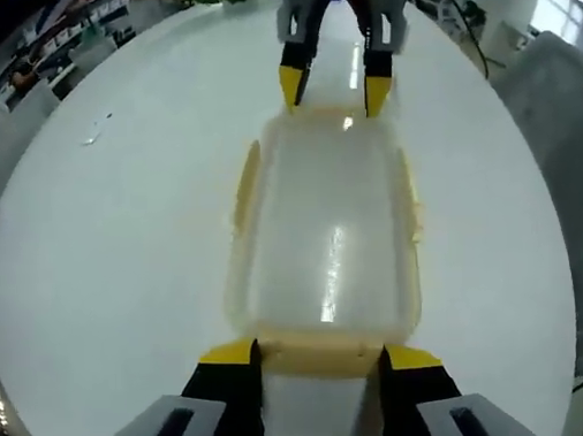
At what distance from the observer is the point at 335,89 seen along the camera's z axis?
0.23 m

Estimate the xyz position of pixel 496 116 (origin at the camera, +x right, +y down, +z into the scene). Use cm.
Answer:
(25.4, -13.5, 20.9)

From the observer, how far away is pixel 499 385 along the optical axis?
3.33 inches

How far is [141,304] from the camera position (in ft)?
0.46

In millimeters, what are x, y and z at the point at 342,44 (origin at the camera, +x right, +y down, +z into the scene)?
(71, -276, 308)

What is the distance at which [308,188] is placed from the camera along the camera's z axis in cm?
16.8

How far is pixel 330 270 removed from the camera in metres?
0.14

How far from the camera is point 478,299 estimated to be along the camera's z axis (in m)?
0.12

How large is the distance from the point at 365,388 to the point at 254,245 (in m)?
0.11

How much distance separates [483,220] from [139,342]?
26.4 cm

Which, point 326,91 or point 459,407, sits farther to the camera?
point 326,91

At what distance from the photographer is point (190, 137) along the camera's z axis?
0.21 meters

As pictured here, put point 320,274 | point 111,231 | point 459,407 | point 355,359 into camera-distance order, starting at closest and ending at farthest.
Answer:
1. point 459,407
2. point 355,359
3. point 320,274
4. point 111,231

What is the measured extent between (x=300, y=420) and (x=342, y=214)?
12.9 cm

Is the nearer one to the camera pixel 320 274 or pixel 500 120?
pixel 320 274

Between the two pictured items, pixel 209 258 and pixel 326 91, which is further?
pixel 326 91

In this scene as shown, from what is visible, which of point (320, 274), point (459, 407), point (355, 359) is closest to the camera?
point (459, 407)

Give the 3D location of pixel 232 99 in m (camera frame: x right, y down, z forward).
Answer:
(-0.067, -0.129, 0.239)

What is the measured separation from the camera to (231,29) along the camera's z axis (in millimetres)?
413

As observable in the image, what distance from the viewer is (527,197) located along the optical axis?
149mm

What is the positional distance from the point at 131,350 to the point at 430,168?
0.26 m

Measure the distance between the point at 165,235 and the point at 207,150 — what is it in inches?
3.28

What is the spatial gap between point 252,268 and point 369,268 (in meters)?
0.07
